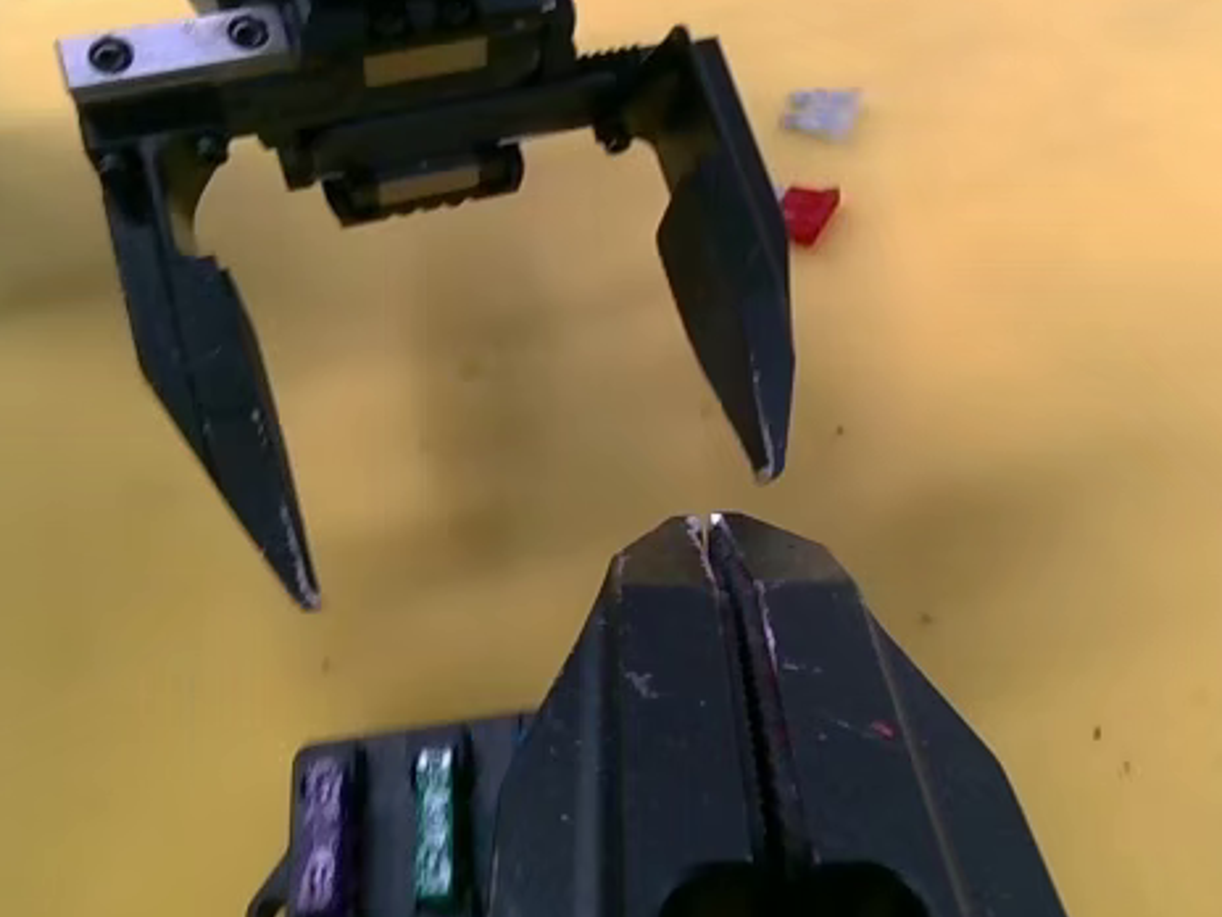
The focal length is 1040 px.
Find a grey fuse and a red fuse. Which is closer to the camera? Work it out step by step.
Grey fuse: pixel (825, 111), depth ~ 27.2 cm
Red fuse: pixel (809, 214), depth ~ 24.2 cm
Depths: 24.2 < 27.2
Answer: red fuse
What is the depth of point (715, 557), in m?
0.084
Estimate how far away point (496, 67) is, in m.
0.163
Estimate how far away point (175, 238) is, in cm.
14.8
